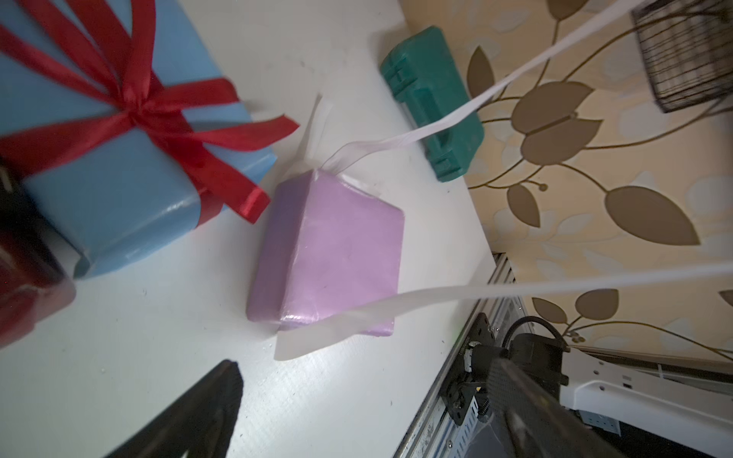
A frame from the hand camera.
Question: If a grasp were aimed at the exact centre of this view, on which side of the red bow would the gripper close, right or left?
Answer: right

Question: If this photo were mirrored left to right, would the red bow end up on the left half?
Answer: no

